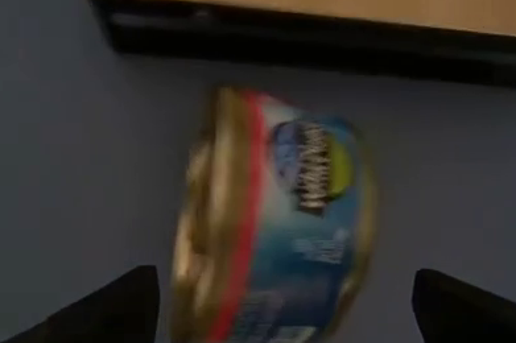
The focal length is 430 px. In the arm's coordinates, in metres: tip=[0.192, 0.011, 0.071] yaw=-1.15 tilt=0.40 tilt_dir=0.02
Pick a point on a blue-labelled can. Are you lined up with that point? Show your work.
Blue-labelled can: pixel (271, 234)
Spot straight below the gripper: (289, 289)
Offset right in the image ≈ -0.006 m
Offset up in the image ≈ 0.015 m
Image right, in the arm's axes = (cos(yaw), sin(yaw)) = (cos(-1.15), sin(-1.15)) = (0.408, -0.913)
Image up, in the arm's axes = (-sin(yaw), cos(yaw)) = (0.913, 0.408)
Move = offset right × image right + offset up × image up = -0.006 × (0.408, -0.913) + 0.015 × (0.913, 0.408) = (0.011, 0.012) m
Target = tip + move = (0.192, 0.011) + (0.011, 0.012) = (0.203, 0.023) m
Length of the move = √(0.011² + 0.012²) = 0.016 m
Lined up (within 0.02 m)? 0.016 < 0.02, so yes
